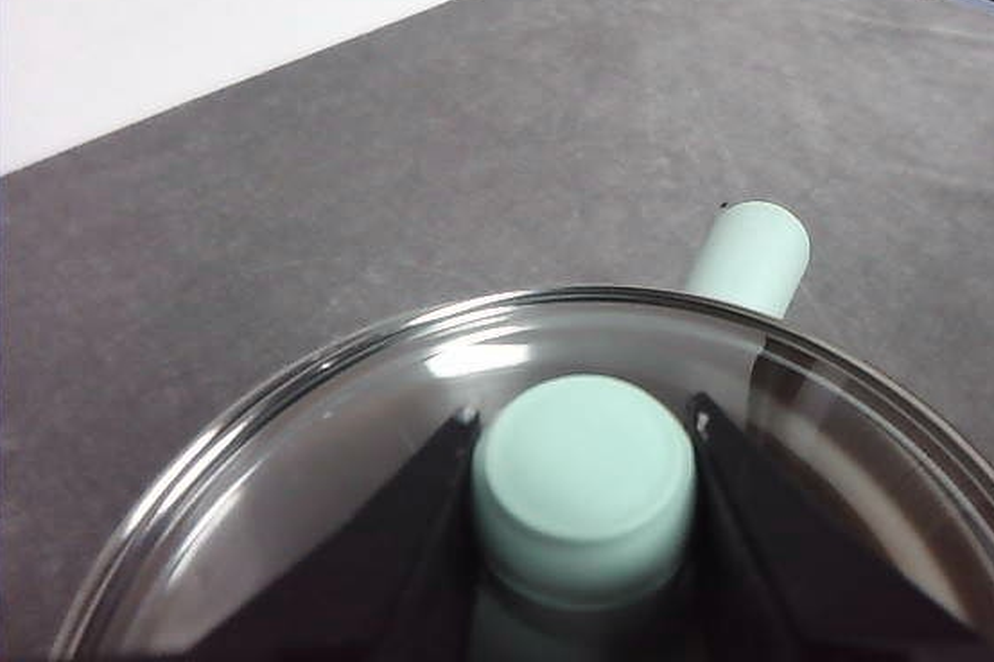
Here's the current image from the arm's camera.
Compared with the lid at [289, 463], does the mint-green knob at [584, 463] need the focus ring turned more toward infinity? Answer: no
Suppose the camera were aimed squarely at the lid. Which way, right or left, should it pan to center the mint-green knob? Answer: right
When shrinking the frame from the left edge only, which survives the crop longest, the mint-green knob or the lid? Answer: the mint-green knob
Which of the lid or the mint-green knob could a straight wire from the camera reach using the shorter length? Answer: the mint-green knob
